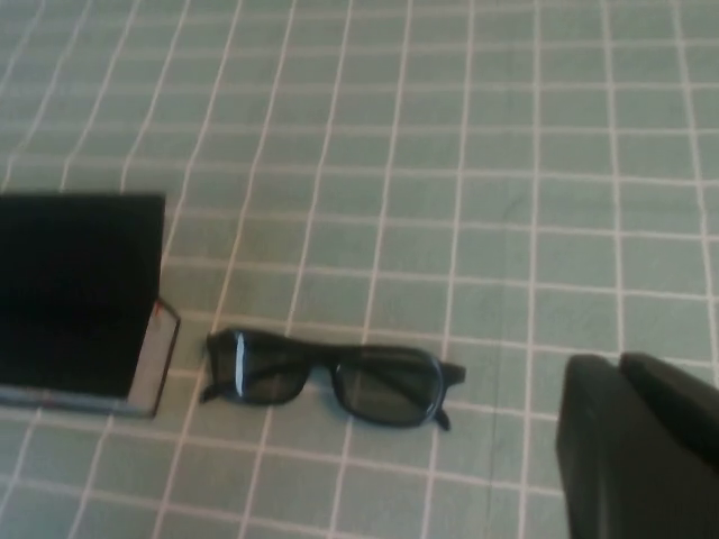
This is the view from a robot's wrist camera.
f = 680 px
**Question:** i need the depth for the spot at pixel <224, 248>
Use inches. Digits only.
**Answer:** 18.7

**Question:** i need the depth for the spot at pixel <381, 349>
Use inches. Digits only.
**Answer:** 16.2

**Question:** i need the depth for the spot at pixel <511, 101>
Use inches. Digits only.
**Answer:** 19.3

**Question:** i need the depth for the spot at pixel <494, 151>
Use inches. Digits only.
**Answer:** 18.6

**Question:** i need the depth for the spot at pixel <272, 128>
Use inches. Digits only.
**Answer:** 20.5

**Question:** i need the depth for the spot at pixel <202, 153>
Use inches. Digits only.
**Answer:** 20.5

